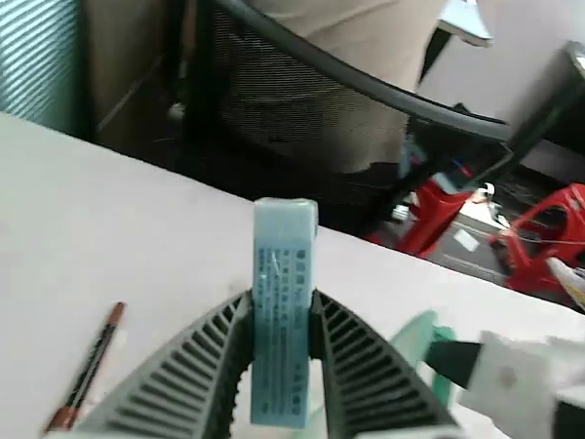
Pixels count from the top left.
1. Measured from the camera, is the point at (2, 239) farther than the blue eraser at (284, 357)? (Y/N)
Y.
